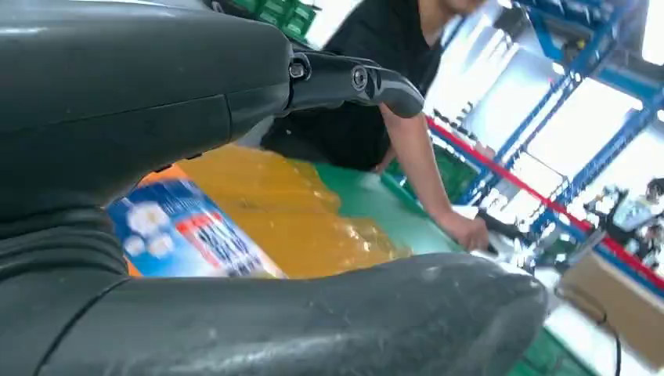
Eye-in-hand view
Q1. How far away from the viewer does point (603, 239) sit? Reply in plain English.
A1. Roughly 178.2cm.

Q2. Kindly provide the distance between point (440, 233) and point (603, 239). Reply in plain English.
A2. ~158.9cm

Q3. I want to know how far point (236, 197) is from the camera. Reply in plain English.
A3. Close to 40.1cm.

